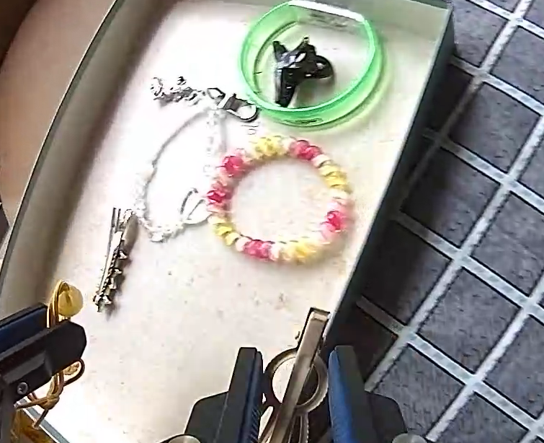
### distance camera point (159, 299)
Somewhere near 0.239 m.

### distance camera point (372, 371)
Somewhere near 0.194 m.

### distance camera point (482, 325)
Somewhere near 0.179 m.

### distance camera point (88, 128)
Somewhere near 0.280 m.

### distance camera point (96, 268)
Somewhere near 0.262 m.

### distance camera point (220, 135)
Somewhere near 0.242 m.

